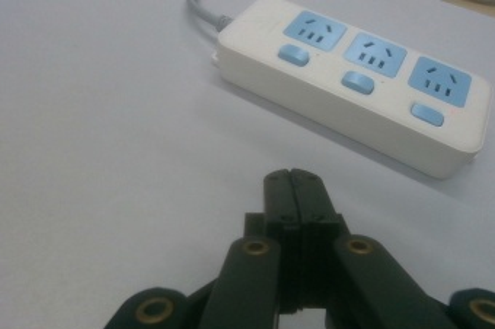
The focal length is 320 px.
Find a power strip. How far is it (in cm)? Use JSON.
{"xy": [406, 104], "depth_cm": 17.6}
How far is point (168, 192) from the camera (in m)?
0.168
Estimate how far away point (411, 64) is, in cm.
19.5
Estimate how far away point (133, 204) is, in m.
0.163
